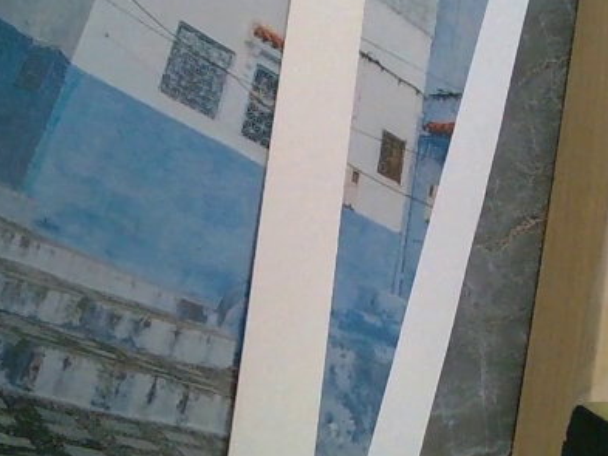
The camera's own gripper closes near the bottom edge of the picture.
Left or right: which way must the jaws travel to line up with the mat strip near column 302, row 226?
right
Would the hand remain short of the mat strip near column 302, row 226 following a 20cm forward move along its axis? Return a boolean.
False
